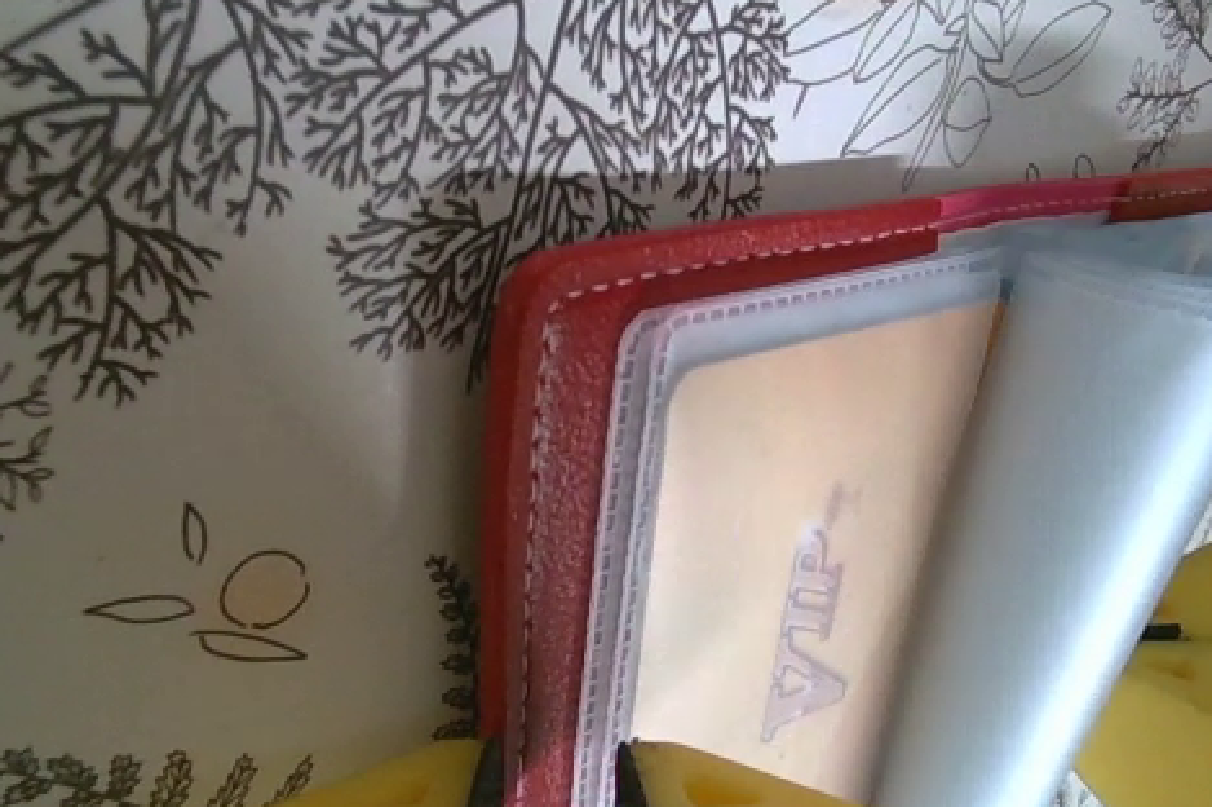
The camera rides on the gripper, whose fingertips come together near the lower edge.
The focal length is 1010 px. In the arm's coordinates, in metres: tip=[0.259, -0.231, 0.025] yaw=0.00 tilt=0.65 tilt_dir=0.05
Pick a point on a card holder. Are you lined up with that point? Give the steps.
Card holder: pixel (792, 549)
Going straight down, the gripper lands at: (531, 759)
Offset right in the picture ≈ 0.035 m
Offset up in the picture ≈ 0.011 m
Picture right, in the arm's axes = (cos(yaw), sin(yaw)) = (cos(0.00), sin(0.00)) = (1.000, 0.000)
Picture up, in the arm's axes = (-sin(yaw), cos(yaw)) = (0.000, 1.000)
Move = offset right × picture right + offset up × picture up = 0.035 × (1.000, 0.000) + 0.011 × (0.000, 1.000) = (0.035, 0.011) m
New position = tip + move = (0.259, -0.231) + (0.035, 0.011) = (0.294, -0.220) m
Distance to move = √(0.035² + 0.011²) = 0.037 m
Lined up (within 0.02 m)? 0.037 ≥ 0.02, so no
